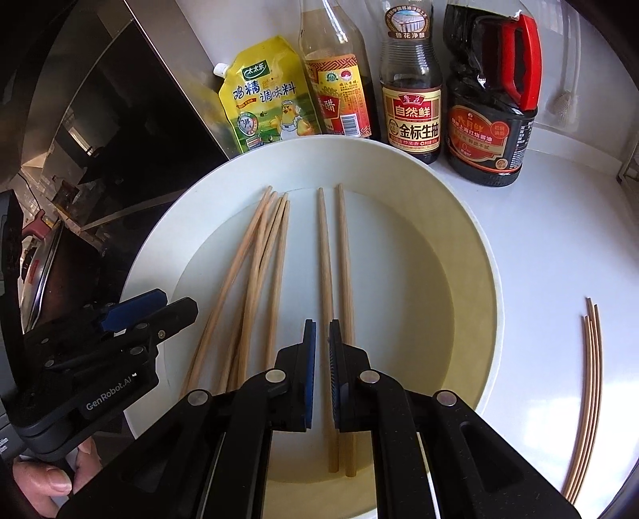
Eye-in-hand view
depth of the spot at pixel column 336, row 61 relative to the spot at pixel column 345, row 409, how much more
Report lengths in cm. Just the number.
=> 9.2
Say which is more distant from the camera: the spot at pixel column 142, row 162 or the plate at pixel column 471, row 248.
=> spot at pixel column 142, row 162
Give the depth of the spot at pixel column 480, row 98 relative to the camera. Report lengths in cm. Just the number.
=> 14.0
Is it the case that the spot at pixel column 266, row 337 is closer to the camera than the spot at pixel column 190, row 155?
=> Yep.
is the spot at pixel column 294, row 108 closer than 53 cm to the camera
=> Yep.
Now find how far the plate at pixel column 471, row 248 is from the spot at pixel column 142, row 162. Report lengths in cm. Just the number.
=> 45.4
